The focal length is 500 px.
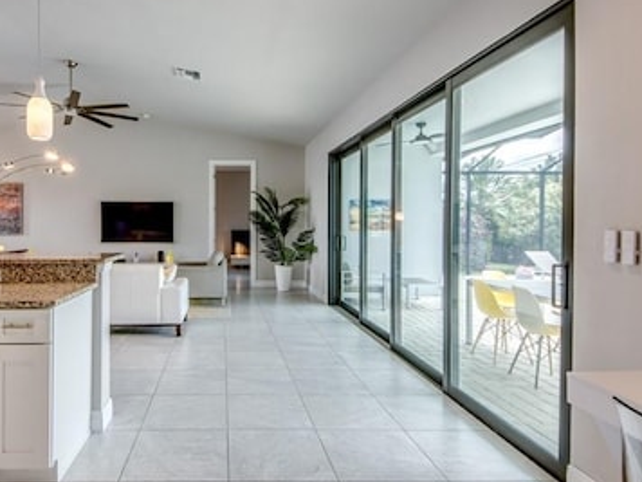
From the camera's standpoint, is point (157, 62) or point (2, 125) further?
point (2, 125)

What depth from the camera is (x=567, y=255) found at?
8.41ft

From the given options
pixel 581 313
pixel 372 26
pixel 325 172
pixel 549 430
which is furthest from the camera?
pixel 325 172

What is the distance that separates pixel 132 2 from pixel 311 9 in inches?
55.1

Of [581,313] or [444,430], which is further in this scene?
[444,430]

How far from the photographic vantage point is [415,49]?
4128 mm

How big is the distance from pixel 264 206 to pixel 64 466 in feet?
22.9

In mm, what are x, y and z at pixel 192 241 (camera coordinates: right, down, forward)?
(-2473, -3, 9171)

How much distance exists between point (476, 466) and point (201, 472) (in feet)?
4.56

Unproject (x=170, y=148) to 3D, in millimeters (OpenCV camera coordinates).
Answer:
(-2864, -1738, 9033)

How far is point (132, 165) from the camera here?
891 centimetres

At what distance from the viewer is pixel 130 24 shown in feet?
13.5

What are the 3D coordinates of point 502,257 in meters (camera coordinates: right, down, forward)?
(1.08, 0.10, 3.35)

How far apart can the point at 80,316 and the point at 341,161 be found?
17.9 ft

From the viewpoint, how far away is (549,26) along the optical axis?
2.65m

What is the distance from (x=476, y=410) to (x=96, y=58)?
504 centimetres

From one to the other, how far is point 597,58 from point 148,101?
252 inches

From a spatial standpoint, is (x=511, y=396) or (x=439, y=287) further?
(x=439, y=287)

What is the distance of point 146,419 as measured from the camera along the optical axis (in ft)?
9.84

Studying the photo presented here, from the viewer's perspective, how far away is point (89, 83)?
21.3 ft

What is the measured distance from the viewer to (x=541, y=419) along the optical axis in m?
3.09

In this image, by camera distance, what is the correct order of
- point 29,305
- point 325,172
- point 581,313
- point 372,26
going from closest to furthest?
1. point 29,305
2. point 581,313
3. point 372,26
4. point 325,172

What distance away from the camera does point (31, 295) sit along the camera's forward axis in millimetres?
2180
